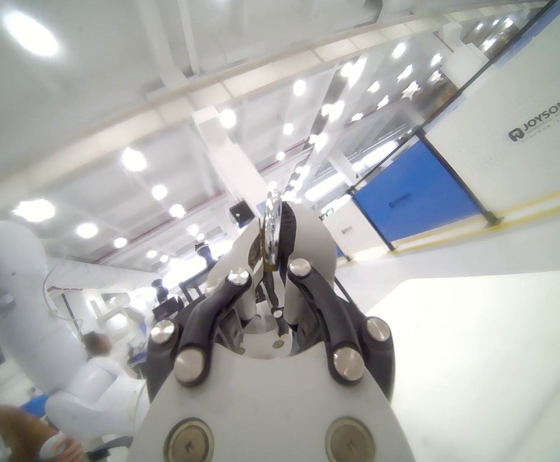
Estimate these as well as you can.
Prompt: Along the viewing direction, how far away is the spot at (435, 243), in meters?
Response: Close to 2.26 m.

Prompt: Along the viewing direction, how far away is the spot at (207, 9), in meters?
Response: Close to 2.56 m.

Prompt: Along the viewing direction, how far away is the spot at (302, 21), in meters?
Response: Close to 3.35 m.

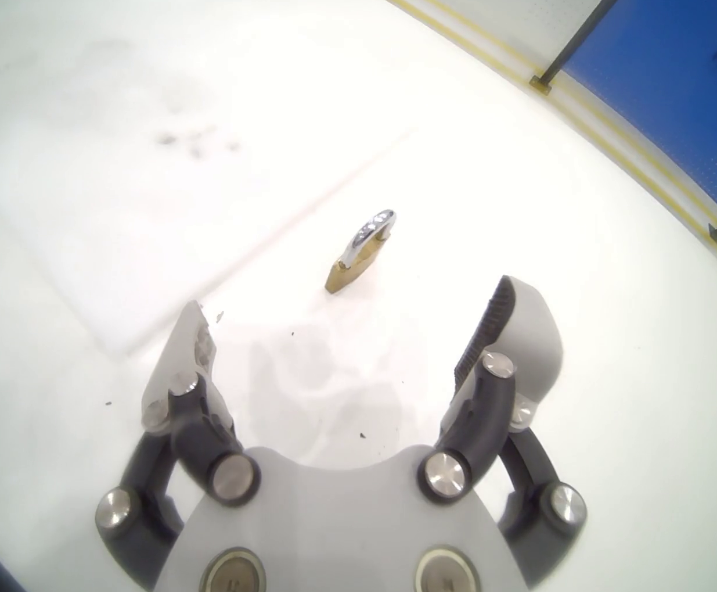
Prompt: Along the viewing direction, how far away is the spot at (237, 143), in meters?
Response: Close to 0.21 m.

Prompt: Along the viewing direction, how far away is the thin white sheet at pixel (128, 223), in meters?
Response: Close to 0.17 m.

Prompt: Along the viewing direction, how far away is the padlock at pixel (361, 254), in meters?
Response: Close to 0.16 m.

